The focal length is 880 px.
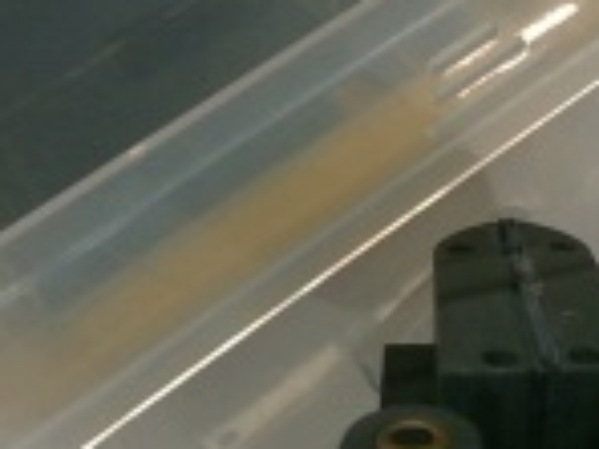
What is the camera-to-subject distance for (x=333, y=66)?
0.241 ft

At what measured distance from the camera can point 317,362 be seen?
0.372 feet

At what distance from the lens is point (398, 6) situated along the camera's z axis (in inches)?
2.89

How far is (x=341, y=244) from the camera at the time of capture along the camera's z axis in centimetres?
8.5

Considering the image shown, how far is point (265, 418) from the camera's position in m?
0.118

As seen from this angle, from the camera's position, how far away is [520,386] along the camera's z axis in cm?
7.3

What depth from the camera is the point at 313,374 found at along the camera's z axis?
115mm
